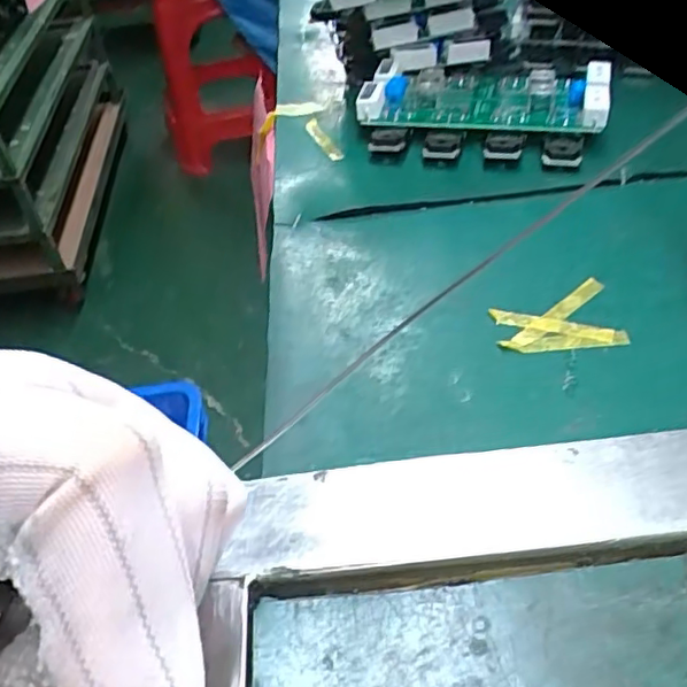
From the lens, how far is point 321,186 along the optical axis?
0.970 ft

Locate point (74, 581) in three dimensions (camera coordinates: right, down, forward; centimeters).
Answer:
(-3.7, 3.3, 9.6)

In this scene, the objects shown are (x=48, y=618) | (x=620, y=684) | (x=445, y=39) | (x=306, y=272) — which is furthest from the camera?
(x=445, y=39)

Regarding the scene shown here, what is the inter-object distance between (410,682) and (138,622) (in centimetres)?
7.9

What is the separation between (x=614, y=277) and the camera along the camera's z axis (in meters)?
0.240

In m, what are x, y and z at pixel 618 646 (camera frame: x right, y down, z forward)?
(0.061, 0.067, 0.156)

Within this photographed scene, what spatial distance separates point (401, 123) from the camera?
0.316 metres

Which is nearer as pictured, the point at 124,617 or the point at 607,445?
the point at 124,617

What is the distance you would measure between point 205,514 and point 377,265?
153mm

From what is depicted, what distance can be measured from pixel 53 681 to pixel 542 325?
0.173 metres

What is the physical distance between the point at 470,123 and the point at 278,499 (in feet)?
0.658

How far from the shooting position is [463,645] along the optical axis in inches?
6.27

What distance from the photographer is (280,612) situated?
166 mm

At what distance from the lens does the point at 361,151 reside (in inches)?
12.55

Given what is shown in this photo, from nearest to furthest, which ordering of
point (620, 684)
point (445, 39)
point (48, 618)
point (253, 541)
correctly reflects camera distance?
point (48, 618)
point (620, 684)
point (253, 541)
point (445, 39)

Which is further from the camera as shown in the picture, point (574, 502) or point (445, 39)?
point (445, 39)

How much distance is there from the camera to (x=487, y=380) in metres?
0.212

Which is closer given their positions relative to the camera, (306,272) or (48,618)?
(48,618)

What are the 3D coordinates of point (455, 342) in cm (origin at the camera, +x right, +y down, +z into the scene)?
(3.6, 0.0, 22.3)

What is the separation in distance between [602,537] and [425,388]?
65 millimetres

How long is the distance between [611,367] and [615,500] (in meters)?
0.051

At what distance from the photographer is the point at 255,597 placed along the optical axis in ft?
0.554

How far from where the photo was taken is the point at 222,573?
0.561ft
